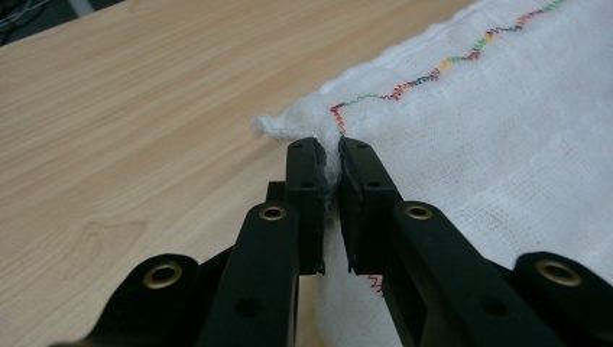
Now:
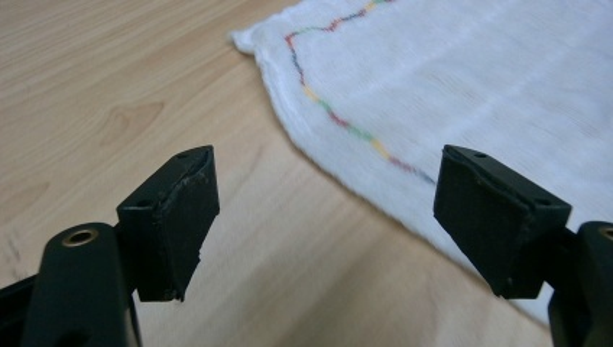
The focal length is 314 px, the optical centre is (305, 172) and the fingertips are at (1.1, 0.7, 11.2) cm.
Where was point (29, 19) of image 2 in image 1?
[19, 92]
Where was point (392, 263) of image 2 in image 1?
out of view
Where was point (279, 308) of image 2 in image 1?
out of view
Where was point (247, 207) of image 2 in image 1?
out of view
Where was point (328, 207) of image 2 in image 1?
out of view
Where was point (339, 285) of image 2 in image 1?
out of view
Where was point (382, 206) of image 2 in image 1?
out of view
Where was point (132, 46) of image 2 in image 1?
[122, 137]
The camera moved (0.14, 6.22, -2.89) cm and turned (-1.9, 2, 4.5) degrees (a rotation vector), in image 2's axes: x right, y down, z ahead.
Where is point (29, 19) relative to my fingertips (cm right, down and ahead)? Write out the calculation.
In image 1: (19, 92)
Lens distortion: small
Corrected for the turn = (19, 92) rotated by (1.9, -2, -4.5) degrees = (-10, 102)
Disparity in y = 102 − 19 = 83 px
Pixels from centre = 102 − 172 = -70 px
Depth = (focal length × move down − pixels from centre × move ahead) / disparity = (314 × 6.22 − (-70) × (-2.89)) / 83 = (1953.08 − 202.3) / 83 = 1750.78 / 83 = 21.1 cm
Right of the camera ≈ -18.7 cm
Down from the camera ≈ -10.4 cm
From the fingertips = (right, down, depth) − fingertips = (-18.7, -10.4, 21.1) − (1.1, 0.7, 11.2) = (-19.8, -11.1, 9.9) cm
Would closing now pinch that exact spot? no
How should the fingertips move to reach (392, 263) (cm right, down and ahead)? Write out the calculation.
In image 1: out of view, so can't triangulate
Estimated depth ≈ 12.9 cm
Right of the camera = (x − centre x) × depth / focal length = (392 − 305) × 12.9 / 314 = 3.6 cm
Down from the camera = (y − centre y) × depth / focal length = (263 − 172) × 12.9 / 314 = 3.7 cm
From the fingertips = (right, down, depth) − fingertips = (3.6, 3.7, 12.9) − (1.1, 0.7, 11.2) = (2.5, 3.0, 1.7) cm
Would closing now pinch that exact spot? no
